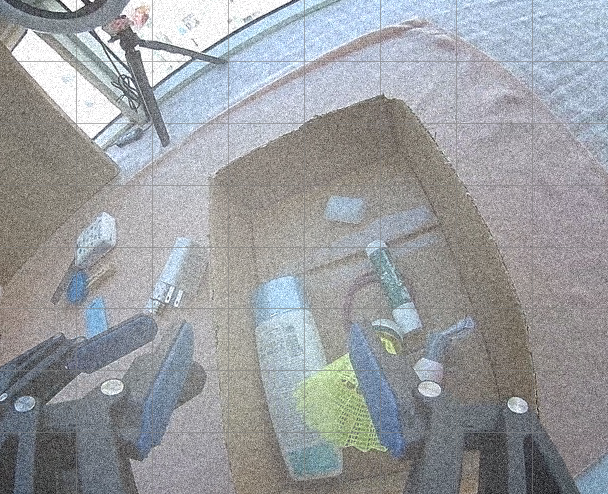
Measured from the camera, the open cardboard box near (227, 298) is 218 mm away.
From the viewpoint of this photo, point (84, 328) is 344 mm away.
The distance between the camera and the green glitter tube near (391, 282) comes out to 210 mm.
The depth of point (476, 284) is 185 mm.
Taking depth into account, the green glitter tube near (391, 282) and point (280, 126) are 231 mm apart.
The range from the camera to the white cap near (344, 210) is 248 mm.
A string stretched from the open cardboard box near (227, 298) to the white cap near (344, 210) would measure 112 mm.
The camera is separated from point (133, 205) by 404 mm.
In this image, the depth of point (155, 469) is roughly 226 mm.
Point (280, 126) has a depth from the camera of 349 mm.
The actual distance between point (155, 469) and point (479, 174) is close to 397 mm.
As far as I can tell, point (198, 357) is 264 mm from the camera.
